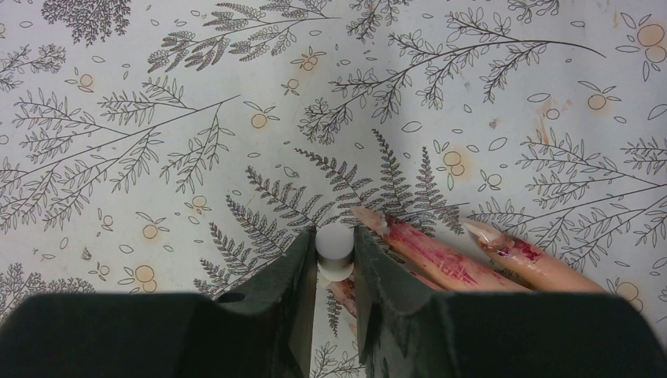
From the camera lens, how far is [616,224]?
6.72 inches

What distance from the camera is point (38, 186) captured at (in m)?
0.198

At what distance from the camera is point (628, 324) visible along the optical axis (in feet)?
0.102

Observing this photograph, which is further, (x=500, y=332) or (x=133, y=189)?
(x=133, y=189)

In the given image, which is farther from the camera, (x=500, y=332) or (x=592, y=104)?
(x=592, y=104)

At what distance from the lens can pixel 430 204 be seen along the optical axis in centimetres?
17.9

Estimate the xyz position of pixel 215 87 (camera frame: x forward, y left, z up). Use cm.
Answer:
(19.0, 6.8, 5.9)

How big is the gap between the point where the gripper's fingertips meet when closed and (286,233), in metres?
0.044

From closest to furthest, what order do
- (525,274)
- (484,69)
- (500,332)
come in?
(500,332), (525,274), (484,69)

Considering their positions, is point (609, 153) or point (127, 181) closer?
point (609, 153)

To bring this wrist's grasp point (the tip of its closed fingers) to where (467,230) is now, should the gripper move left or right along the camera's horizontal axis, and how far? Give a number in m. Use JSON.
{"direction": "right", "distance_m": 0.069}

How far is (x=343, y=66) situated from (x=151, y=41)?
11.3 cm

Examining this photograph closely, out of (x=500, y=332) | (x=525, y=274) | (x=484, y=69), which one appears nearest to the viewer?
(x=500, y=332)

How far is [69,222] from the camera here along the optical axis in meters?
0.196

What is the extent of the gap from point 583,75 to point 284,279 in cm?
18.5

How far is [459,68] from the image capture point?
0.179 metres

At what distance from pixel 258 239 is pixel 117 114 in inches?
4.34

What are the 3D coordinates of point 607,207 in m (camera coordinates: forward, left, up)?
(0.171, -0.138, -0.007)

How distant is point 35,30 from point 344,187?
20.6 cm

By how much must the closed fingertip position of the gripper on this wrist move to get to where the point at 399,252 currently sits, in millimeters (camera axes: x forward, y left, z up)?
(16, -32, -11)

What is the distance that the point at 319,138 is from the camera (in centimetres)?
18.5

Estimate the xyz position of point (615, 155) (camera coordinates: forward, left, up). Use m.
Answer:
(0.172, -0.142, 0.019)

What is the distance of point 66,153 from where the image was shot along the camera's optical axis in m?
0.197

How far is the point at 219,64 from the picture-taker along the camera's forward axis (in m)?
0.191

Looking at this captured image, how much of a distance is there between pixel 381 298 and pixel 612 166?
0.542 feet

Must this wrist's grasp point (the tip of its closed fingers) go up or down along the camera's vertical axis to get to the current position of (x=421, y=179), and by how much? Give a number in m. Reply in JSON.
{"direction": "up", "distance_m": 0.025}
